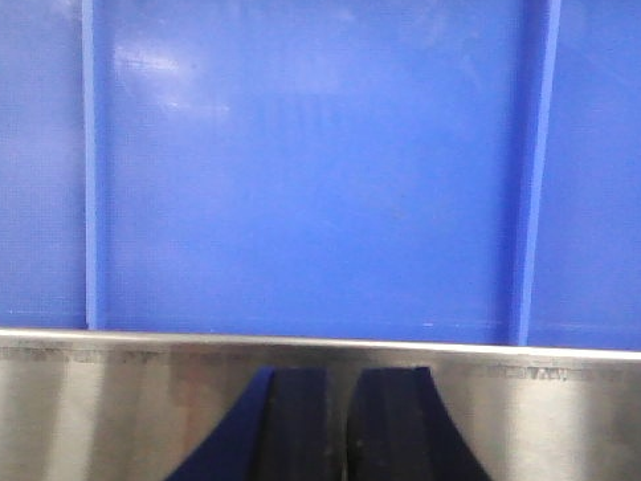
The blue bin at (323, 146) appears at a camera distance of 22.4 cm.
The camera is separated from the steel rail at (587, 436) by 22.4 cm.
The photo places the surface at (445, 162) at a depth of 22.4 cm.
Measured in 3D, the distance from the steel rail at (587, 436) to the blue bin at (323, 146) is 13.2 cm.
